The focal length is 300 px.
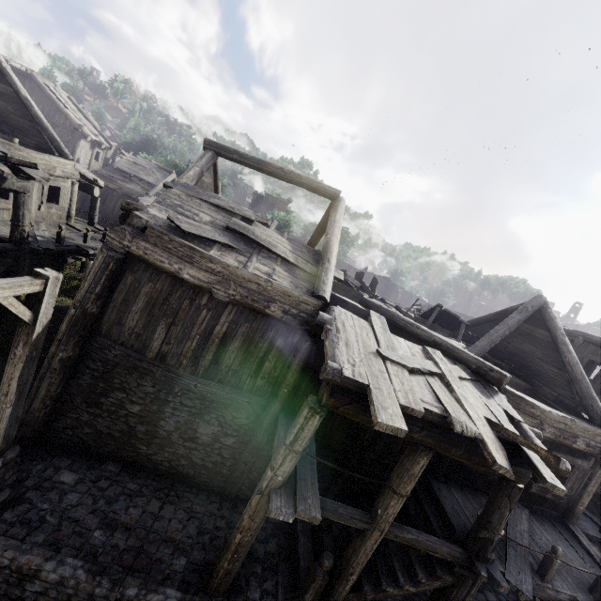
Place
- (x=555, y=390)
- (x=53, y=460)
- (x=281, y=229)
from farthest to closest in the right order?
(x=281, y=229) → (x=555, y=390) → (x=53, y=460)

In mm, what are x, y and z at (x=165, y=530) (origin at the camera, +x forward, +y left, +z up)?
(6707, 3008, -5125)

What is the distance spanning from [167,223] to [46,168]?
1062 cm

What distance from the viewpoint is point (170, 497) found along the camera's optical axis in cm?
748

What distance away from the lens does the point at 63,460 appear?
724cm

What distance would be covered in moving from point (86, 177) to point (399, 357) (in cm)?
1780

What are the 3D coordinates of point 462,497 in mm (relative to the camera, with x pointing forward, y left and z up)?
(8023, -4325, -5253)

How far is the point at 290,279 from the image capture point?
746 cm

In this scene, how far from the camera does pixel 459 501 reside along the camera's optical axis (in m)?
7.78

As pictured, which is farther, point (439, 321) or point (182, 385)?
point (439, 321)

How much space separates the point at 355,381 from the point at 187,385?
4.42 meters

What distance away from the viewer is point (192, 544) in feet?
21.8

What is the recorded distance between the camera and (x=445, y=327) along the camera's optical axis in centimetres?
1380

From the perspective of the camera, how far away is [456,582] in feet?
20.4

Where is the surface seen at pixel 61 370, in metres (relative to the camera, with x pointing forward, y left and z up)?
(6.84, 5.44, -1.59)

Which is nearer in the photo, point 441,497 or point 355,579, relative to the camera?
point 355,579

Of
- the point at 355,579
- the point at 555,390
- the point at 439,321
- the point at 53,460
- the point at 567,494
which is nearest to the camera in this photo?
the point at 355,579

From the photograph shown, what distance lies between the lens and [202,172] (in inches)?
373

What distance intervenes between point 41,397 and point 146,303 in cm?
320

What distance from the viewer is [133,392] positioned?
7.31 metres

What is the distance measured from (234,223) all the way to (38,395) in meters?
6.03

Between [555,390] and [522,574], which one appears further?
[555,390]

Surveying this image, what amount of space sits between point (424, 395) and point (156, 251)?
248 inches
